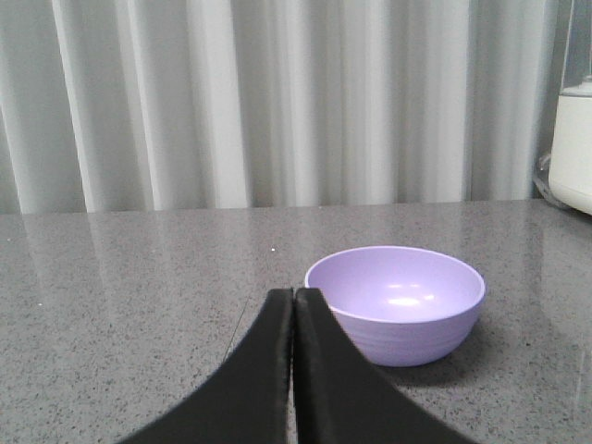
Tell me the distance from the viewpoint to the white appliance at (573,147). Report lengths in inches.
The depth is 23.9 in.
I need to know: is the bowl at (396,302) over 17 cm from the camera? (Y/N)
Y.
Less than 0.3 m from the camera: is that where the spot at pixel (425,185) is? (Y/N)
N.
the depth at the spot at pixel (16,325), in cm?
43.5 cm from the camera.
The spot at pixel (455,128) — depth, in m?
Maybe 0.731 m.
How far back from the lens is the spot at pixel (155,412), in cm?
About 30.8 cm from the camera.
